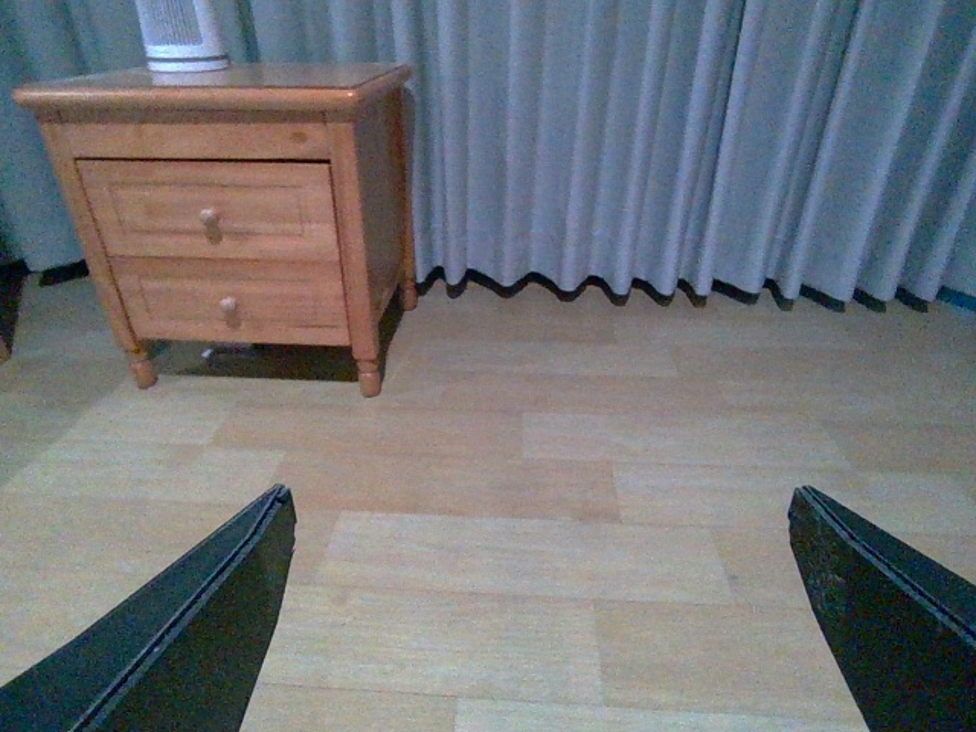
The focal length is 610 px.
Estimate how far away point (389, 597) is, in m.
0.717
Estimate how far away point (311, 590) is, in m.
0.722
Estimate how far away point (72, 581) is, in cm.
72.3
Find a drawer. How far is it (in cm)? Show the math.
Location: (154, 206)
Edges: (91, 207), (335, 212)
Span in the image = √((335 − 91)² + (212 − 207)²) = 244 px
Actual span ≈ 36.4 cm
Distance from the camera = focal length × actual span / span in the image = 610 × 36.4 / 244 = 91.0 cm
